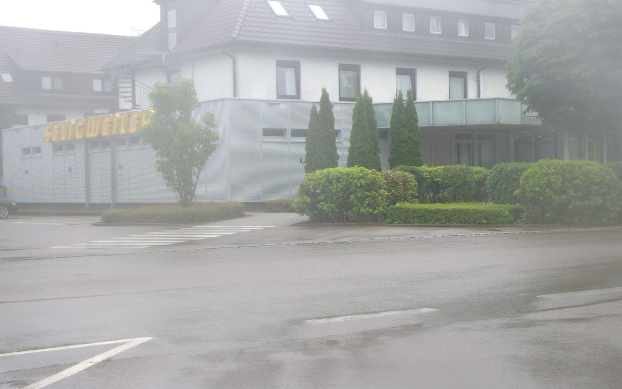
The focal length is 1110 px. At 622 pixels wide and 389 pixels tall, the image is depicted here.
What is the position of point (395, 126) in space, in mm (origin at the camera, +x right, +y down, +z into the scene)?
(3195, -2358, 41146)

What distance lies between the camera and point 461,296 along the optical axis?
12574 mm

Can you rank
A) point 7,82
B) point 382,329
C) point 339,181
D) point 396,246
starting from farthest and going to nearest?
point 7,82, point 339,181, point 396,246, point 382,329

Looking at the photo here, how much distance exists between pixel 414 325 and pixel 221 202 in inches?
913

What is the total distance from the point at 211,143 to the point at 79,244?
8.59m

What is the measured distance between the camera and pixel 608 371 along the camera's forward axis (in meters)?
8.32

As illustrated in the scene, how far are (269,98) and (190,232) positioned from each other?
17662mm

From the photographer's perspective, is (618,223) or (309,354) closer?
(309,354)

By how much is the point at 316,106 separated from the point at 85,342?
30.3 meters

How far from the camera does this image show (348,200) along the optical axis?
29400 mm

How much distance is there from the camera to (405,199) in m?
30.5

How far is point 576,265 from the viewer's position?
15871 mm

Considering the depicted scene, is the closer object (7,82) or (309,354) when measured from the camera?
(309,354)

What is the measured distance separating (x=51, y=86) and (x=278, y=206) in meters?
40.0

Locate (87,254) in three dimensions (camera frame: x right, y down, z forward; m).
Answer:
(-4.29, 1.24, 21.53)

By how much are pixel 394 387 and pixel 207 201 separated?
85.4ft

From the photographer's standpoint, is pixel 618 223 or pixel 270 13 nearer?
pixel 618 223

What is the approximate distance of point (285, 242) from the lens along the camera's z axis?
23589mm

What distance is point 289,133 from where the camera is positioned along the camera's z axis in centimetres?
4098

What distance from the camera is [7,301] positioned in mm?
13543

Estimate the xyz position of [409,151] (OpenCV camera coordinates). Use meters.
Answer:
(3.53, -1.34, 38.84)

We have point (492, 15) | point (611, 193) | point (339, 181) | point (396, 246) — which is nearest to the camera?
point (396, 246)

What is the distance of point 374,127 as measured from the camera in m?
37.8
